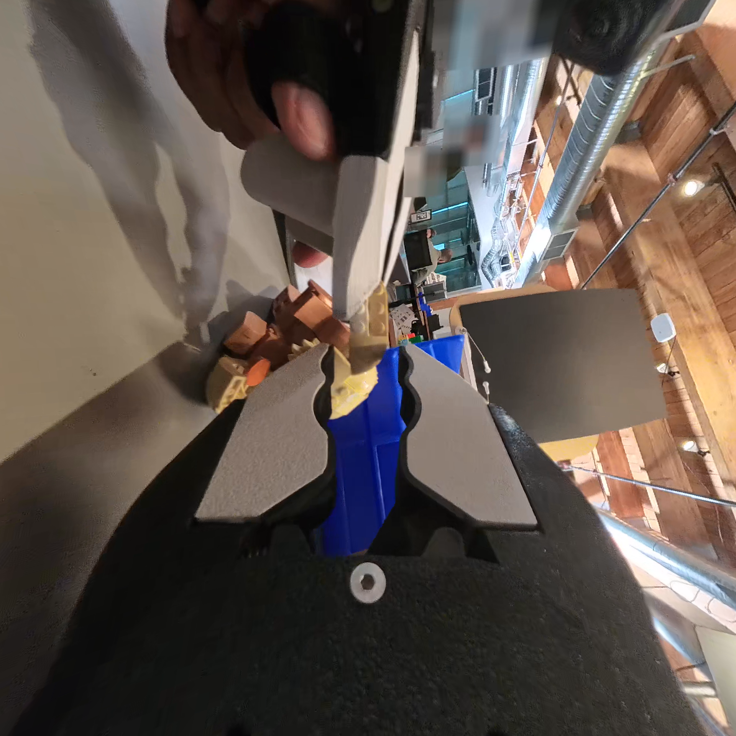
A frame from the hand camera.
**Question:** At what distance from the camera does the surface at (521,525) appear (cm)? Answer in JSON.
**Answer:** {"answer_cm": 6}

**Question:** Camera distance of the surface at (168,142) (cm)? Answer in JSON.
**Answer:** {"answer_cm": 15}

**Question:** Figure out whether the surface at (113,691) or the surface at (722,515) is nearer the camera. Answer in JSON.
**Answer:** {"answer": "surface at (113,691)"}

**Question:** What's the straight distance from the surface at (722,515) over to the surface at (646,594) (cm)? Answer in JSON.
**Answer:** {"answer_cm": 115}

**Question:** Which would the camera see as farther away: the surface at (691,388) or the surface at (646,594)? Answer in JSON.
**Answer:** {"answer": "surface at (646,594)"}

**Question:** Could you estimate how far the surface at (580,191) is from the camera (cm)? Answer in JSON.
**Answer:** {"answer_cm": 337}

